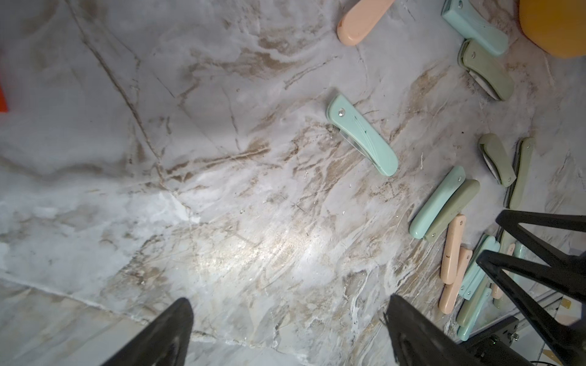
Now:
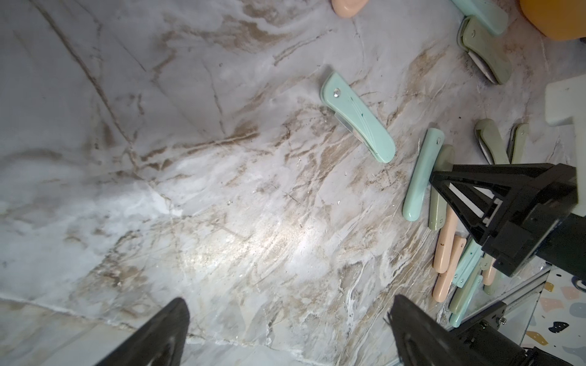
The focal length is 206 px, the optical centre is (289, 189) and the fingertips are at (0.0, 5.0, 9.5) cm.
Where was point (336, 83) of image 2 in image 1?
[341, 103]
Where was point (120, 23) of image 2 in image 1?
[155, 58]
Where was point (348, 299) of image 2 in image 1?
[352, 306]
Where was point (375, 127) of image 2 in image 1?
[378, 142]
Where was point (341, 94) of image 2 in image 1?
[345, 113]
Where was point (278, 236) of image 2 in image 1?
[285, 243]
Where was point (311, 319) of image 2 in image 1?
[316, 325]
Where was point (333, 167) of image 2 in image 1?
[338, 180]
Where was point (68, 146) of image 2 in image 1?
[108, 161]
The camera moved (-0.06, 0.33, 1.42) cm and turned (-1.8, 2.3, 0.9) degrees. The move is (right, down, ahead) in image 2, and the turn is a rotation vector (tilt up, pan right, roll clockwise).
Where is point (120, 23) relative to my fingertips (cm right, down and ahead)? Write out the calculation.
In image 1: (155, 58)
Lens distortion: small
Without the rotation = (155, 58) rotated by (1.8, -2.3, -0.9) degrees = (138, 47)
Disparity in y = 47 − 23 = 24 px
Pixels from centre = 47 − 189 = -142 px
Depth = (focal length × move down − pixels from centre × move ahead) / disparity = (206 × 0.33 − (-142) × 1.42) / 24 = (67.98 − (-201.64)) / 24 = 269.62 / 24 = 11.2 cm
Right of the camera ≈ -9.2 cm
Down from the camera ≈ -8.5 cm
From the fingertips = (right, down, depth) − fingertips = (-9.2, -8.5, 11.2) − (0.0, 5.0, 9.5) = (-9.2, -13.5, 1.7) cm
Would the fingertips close on that exact spot? no
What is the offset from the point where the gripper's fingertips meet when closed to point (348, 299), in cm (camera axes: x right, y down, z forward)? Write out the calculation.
In image 1: (352, 306)
Lens distortion: small
Without the rotation = (352, 306) rotated by (1.8, -2.3, -0.9) degrees = (344, 295)
Disparity in x = 344 − 348 = -4 px, too small to triangulate
Depth by eye ≈ 24.1 cm
Right of the camera ≈ 6.9 cm
Down from the camera ≈ 12.0 cm
From the fingertips = (right, down, depth) − fingertips = (6.9, 12.0, 24.1) − (0.0, 5.0, 9.5) = (6.9, 7.0, 14.6) cm
Would the fingertips close on that exact spot? no
